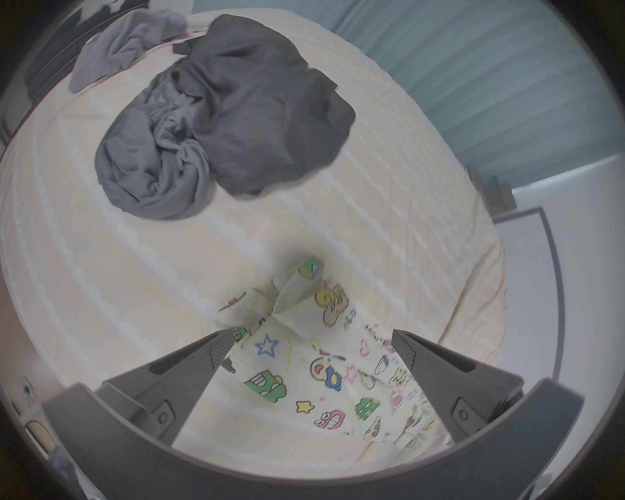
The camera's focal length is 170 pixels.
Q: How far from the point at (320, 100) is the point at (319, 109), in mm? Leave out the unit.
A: 13
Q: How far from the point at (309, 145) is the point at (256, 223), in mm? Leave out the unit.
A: 117
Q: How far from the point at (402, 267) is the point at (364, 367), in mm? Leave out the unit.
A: 182
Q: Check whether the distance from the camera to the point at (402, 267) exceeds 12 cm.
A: yes
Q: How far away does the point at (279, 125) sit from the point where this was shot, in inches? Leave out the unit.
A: 6.1
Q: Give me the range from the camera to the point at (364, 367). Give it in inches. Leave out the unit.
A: 7.0
